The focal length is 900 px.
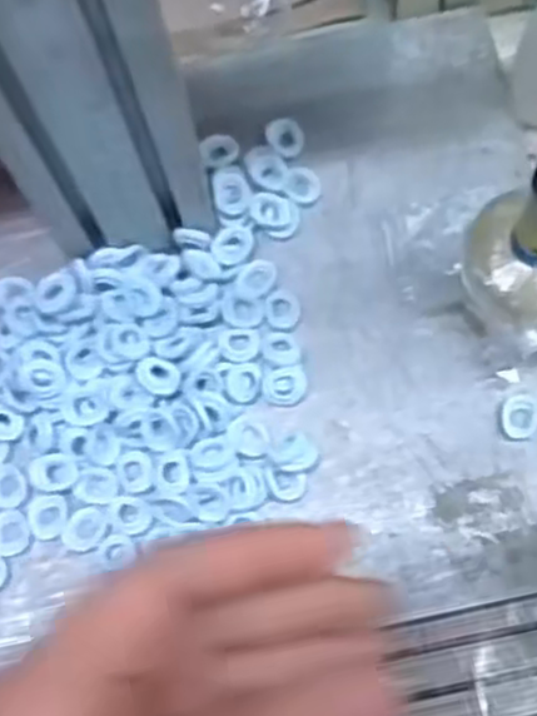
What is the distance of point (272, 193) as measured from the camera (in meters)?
0.37

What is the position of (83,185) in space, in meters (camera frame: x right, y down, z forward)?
(-0.062, -0.057, 0.317)

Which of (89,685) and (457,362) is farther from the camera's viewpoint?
(457,362)

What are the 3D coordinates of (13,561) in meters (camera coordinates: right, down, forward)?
(-0.093, 0.074, 0.330)

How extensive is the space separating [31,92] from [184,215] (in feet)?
0.28

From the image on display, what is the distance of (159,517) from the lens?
330 millimetres

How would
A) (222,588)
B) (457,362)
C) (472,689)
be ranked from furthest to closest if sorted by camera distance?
(457,362)
(472,689)
(222,588)

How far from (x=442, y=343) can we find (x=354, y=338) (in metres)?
0.03

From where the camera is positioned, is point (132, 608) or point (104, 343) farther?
point (104, 343)

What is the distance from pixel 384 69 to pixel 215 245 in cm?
11.5

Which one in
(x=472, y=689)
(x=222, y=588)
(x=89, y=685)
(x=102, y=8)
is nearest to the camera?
(x=89, y=685)

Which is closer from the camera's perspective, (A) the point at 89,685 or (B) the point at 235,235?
(A) the point at 89,685

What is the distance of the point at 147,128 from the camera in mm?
296

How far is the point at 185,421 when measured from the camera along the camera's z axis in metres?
0.34

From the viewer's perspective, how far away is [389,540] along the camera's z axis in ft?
1.06

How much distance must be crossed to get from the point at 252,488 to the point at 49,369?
0.287 ft

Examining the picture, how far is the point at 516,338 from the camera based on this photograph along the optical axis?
12.64 inches

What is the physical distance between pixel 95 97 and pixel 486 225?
13.9 centimetres

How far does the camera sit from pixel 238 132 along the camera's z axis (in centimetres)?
39.4

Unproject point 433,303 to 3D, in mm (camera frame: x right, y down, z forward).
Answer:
(65, -21, 354)

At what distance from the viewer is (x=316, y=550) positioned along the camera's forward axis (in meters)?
0.20

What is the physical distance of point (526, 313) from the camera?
1.034 ft

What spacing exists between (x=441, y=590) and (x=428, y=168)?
17.2 cm
